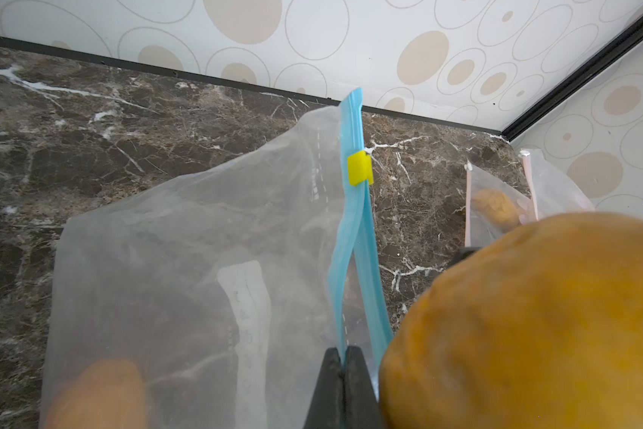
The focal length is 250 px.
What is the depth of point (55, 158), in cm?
27.1
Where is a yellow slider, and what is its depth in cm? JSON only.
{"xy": [360, 168], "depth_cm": 12.9}
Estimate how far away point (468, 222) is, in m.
0.455
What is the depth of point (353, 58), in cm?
47.1
